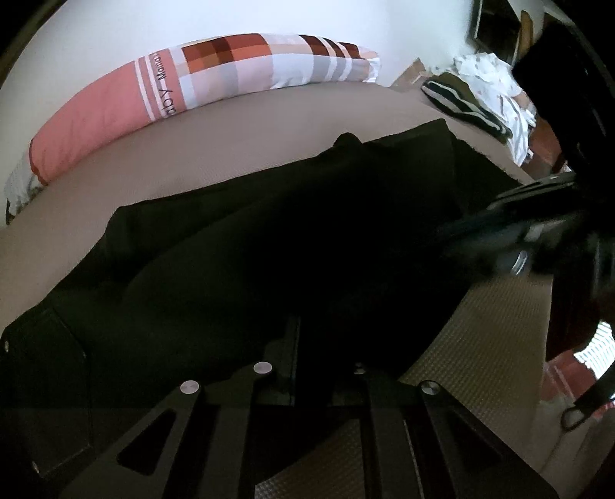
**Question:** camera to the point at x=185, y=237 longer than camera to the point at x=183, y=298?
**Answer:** Yes

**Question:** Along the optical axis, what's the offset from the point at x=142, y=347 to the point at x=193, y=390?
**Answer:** -5 cm

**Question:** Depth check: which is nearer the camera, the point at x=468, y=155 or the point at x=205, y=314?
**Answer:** The point at x=205, y=314

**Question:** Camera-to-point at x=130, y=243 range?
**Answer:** 15 cm

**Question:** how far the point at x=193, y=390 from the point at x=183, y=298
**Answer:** 8 cm

